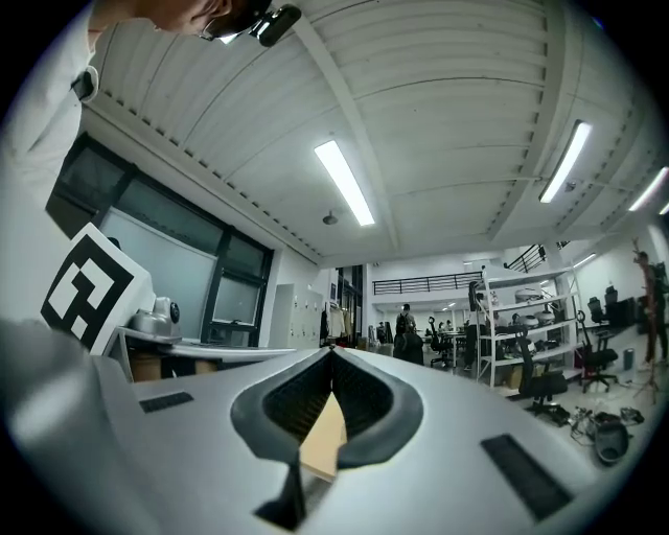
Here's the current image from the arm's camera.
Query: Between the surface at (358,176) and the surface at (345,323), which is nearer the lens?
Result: Of the surface at (345,323) and the surface at (358,176), the lower depth value goes to the surface at (358,176).
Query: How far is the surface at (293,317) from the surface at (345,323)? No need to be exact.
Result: From the surface at (293,317) to the surface at (345,323) it is 2.0 m.
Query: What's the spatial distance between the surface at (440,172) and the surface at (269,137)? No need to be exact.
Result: Between the surface at (440,172) and the surface at (269,137), the distance is 1.9 m.
